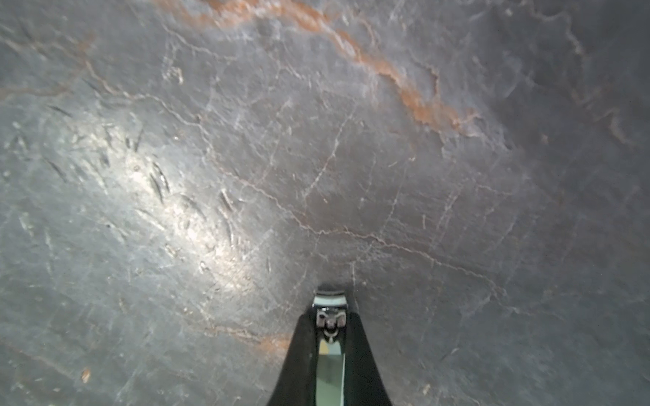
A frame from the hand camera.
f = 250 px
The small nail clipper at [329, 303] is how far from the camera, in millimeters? It's 94 millimeters away.
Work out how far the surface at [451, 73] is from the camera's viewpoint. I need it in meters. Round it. Maybe 0.08 meters.
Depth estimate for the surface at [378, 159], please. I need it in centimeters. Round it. Close to 9 centimeters.
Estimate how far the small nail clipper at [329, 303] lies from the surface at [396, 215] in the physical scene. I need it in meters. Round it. The distance is about 0.04 meters.
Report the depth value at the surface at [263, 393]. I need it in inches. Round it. 4 inches from the camera.
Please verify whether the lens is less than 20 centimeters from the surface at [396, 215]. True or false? true
